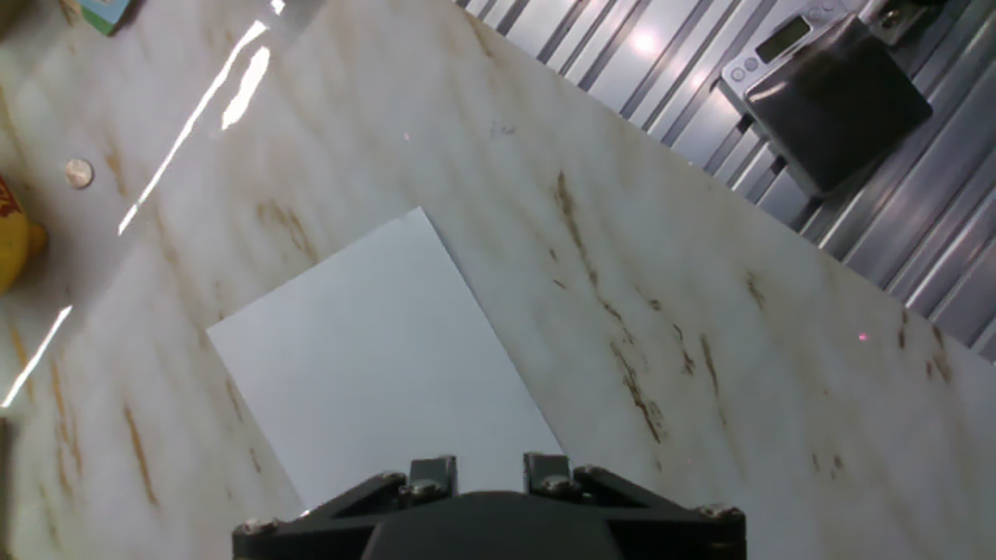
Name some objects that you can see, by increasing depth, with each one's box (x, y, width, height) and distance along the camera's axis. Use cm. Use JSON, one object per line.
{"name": "digital pocket scale", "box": [719, 0, 213, 196], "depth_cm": 52.5}
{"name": "yellow container", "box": [0, 177, 47, 117], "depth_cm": 54.9}
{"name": "white paper sheet", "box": [209, 208, 351, 299], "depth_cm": 57.6}
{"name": "silver coin", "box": [65, 159, 28, 29], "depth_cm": 59.4}

